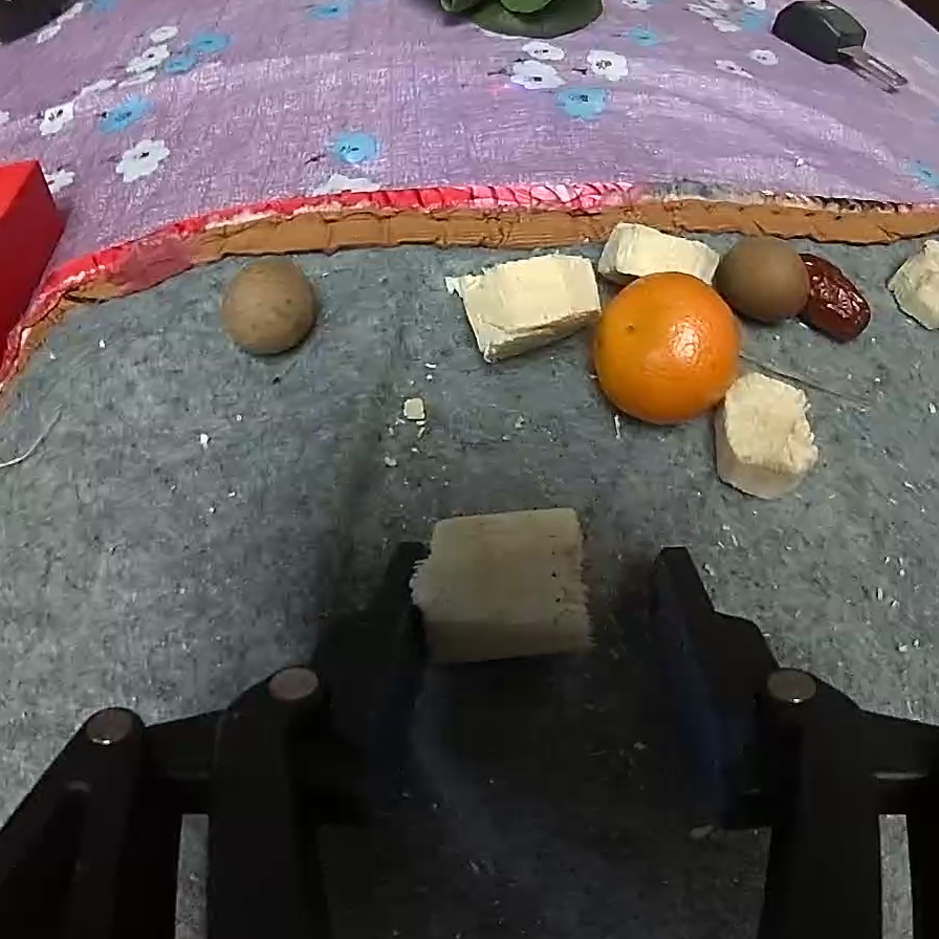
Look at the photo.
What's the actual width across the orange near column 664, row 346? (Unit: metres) Side to side, the width of the orange near column 664, row 346 is about 0.03 metres.
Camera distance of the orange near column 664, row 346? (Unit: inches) Looking through the camera, the orange near column 664, row 346 is about 5 inches away.
